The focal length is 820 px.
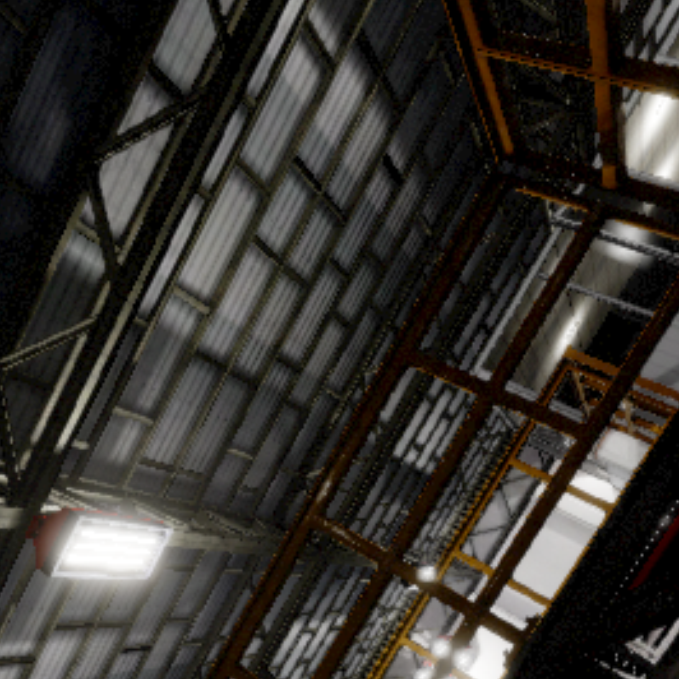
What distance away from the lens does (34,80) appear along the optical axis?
6.44 metres

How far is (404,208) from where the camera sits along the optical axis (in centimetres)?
1307

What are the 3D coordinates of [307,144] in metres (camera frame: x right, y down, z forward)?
(-0.47, -2.10, 10.14)

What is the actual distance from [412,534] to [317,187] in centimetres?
684

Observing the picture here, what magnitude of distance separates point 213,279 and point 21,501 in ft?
12.8

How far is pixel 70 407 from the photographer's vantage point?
643 centimetres

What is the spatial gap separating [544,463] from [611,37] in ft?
83.0

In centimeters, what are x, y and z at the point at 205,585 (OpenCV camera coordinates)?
(-211, 394, 1258)

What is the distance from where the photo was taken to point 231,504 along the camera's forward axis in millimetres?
12004

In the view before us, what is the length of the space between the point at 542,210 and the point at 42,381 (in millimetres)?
13106

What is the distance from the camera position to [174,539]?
864 cm

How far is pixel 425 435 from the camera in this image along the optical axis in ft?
62.1

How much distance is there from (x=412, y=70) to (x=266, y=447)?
5.22 metres

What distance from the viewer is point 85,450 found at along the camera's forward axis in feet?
27.9

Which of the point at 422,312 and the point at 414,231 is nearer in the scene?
the point at 422,312

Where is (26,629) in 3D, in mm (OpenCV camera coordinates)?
(-3690, 3406, 8816)

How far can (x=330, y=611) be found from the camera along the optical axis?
18.9m

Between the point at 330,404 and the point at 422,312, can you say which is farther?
the point at 330,404

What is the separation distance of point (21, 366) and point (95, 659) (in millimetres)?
5336

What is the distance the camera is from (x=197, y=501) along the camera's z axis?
1108 centimetres
